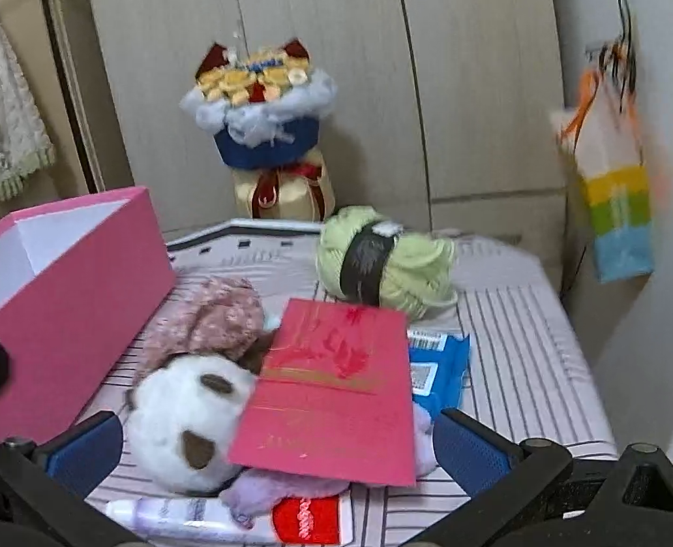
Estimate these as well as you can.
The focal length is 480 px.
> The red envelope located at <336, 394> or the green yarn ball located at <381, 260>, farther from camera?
Probably the green yarn ball.
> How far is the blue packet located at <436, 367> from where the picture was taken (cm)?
Looks like 30.8 centimeters.
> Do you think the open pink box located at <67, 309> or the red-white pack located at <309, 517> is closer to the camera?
The red-white pack, by the look of it.
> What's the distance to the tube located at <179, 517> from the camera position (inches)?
Roughly 8.6 inches from the viewpoint.
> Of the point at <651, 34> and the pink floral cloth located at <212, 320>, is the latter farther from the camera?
No
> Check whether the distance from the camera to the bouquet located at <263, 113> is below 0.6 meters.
No
